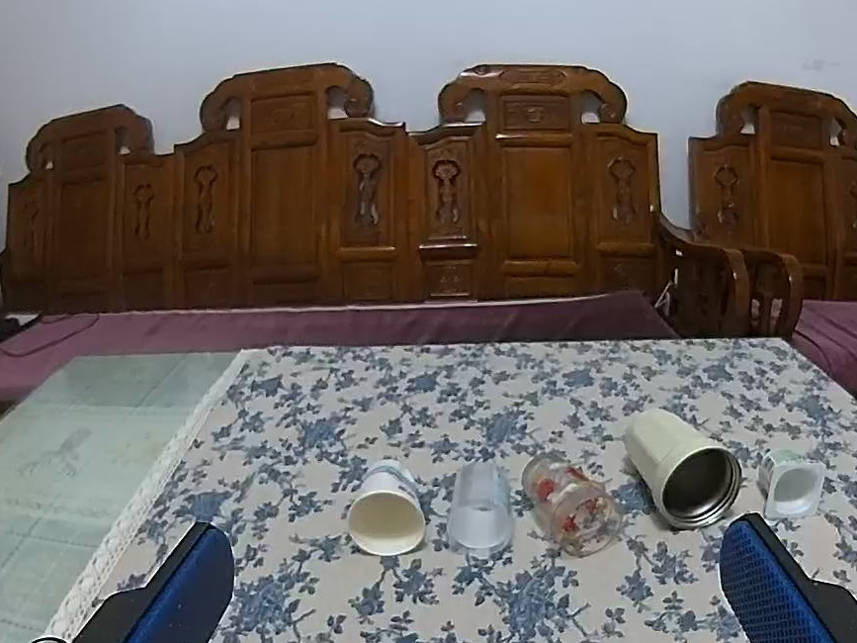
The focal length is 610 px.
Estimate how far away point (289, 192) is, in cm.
161.5
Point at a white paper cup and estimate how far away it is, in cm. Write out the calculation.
Position in the image: (383, 517)
Edge pixels: (349, 507), (421, 507)
Size in pixels = 421 − 349 = 72 px
Physical size ≈ 6.5 cm
Depth = focal length × physical size / size in pixels = 610 × 6.5 / 72 = 55.1 cm
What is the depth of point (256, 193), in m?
1.613
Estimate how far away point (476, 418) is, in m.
0.791
